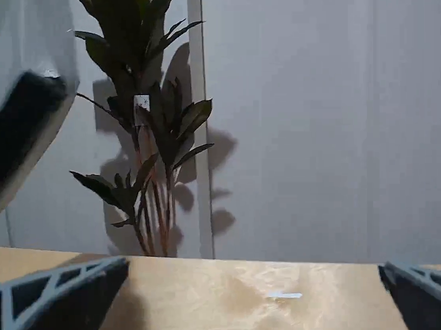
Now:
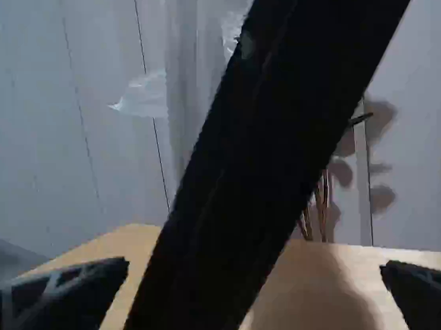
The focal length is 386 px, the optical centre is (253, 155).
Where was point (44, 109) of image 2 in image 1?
out of view
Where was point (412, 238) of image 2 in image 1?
[248, 256]
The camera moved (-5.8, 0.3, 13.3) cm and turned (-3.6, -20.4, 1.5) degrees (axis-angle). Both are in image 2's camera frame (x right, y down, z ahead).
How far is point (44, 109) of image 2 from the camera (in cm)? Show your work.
Same point in image 1: out of view, so can't triangulate
Depth ~ 215.3 cm
